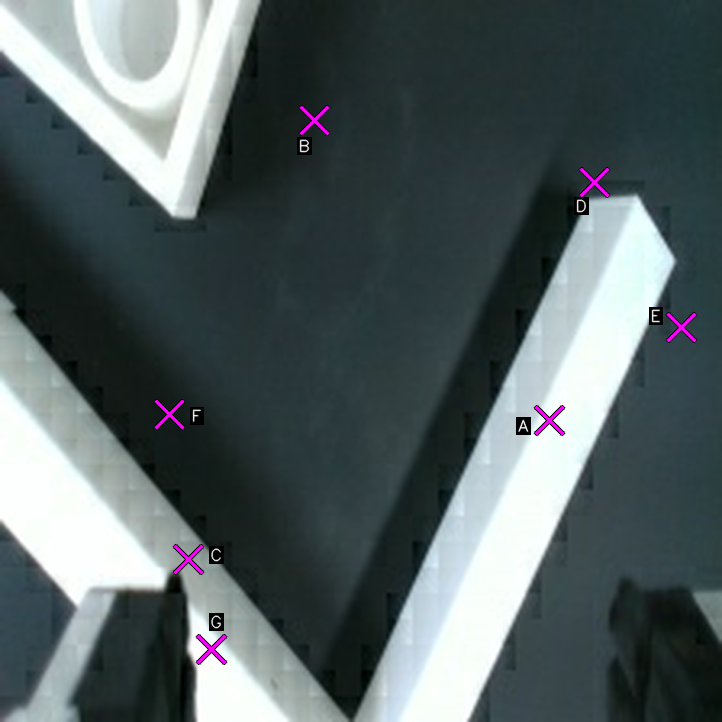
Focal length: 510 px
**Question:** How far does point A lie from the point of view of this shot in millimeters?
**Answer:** 177

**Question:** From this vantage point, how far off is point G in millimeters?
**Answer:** 169

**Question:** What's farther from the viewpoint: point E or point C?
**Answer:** point E

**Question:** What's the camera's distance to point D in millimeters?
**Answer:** 203

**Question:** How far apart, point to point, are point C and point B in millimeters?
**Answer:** 98

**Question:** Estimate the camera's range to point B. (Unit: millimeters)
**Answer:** 185

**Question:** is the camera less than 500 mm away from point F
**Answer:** Yes.

